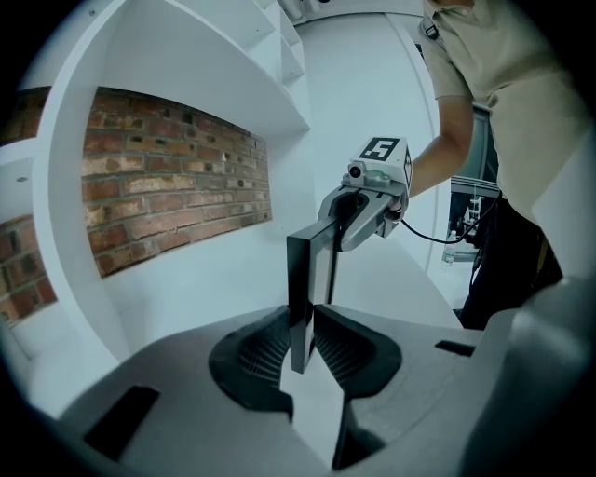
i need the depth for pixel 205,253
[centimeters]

37.8 cm

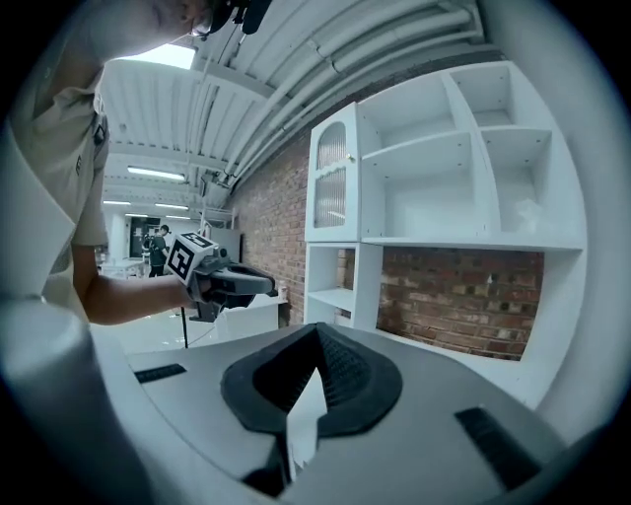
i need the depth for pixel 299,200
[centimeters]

129.4 cm

